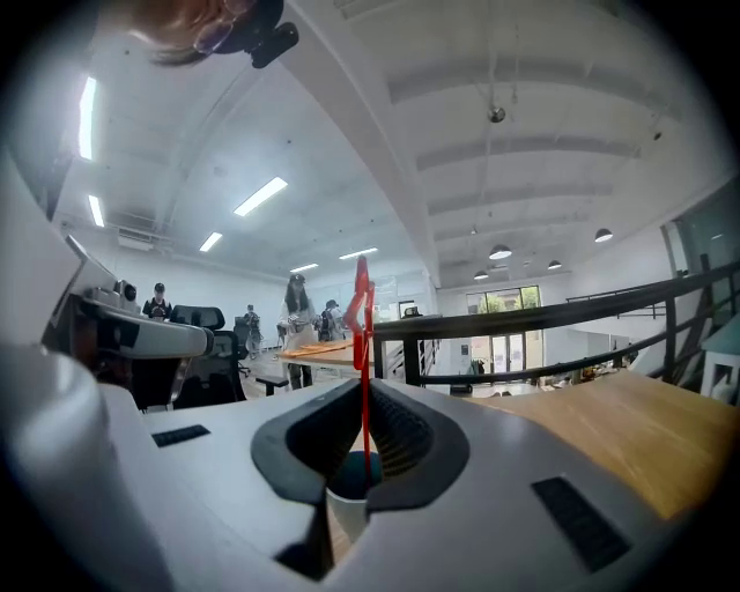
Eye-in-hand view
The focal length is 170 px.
[request] Please determine whether the surface at (235,154) is closer to the camera than the surface at (348,241).
[reply] yes
[request] Please report how much more distance separates the camera from the surface at (464,250) than from the surface at (479,209). Report lengths in m.
[reply] 2.34
[request] depth from camera for the surface at (522,317)
Report lengths in m.
[reply] 0.56
